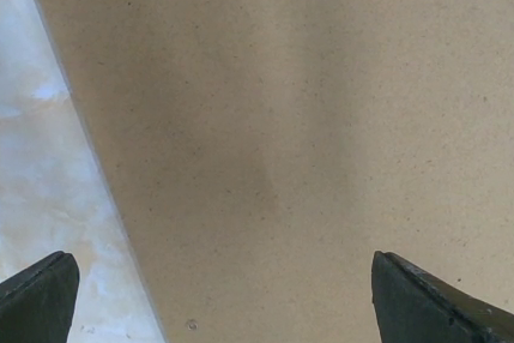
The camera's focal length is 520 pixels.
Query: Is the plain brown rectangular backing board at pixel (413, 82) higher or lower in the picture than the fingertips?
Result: higher
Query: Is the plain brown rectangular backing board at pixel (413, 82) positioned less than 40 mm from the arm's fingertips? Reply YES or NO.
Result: NO
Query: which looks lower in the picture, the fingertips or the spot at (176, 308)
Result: the spot at (176, 308)
